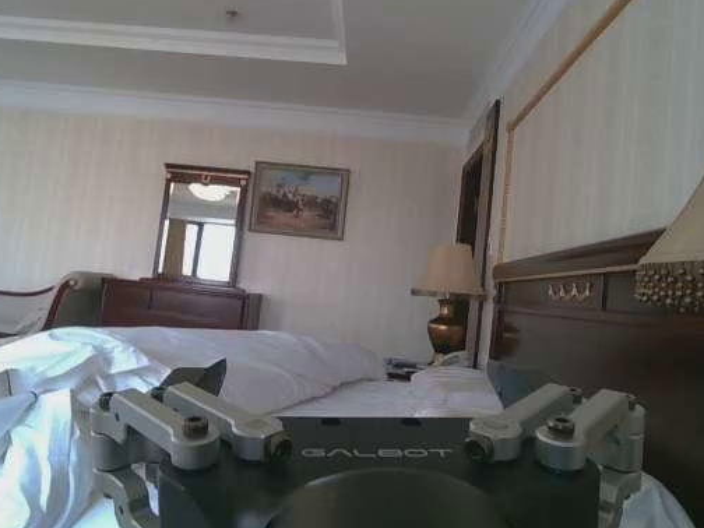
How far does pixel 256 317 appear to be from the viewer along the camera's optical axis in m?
4.271

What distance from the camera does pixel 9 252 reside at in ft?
14.686

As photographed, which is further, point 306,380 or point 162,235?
point 162,235

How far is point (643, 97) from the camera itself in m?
1.483

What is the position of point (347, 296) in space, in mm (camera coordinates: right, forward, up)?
(-42, 4408, -259)

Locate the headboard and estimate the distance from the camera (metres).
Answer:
[602, 337], 1.506 metres

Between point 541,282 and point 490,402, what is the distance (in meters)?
0.527

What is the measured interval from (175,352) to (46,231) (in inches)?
146.51

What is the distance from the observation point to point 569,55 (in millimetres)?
2124

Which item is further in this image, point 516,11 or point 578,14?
point 516,11

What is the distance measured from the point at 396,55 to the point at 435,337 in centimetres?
174.6

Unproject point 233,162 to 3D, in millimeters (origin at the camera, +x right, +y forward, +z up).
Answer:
(-980, 4485, 843)

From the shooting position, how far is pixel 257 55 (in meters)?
3.544

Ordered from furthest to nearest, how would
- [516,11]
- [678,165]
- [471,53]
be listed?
[471,53] > [516,11] > [678,165]

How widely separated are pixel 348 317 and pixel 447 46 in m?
2.167

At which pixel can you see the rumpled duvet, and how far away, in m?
(2, 450), 0.893 m

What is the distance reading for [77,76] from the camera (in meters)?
4.189

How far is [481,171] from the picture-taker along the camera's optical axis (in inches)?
145.54

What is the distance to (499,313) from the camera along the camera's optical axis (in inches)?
103.87
